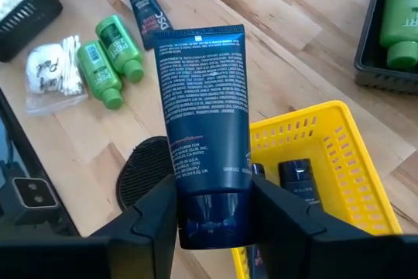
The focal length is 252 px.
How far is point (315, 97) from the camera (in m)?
0.26
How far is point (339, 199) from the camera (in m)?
0.23
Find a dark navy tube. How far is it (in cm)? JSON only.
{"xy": [203, 115], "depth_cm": 9.4}
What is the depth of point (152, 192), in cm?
8.5
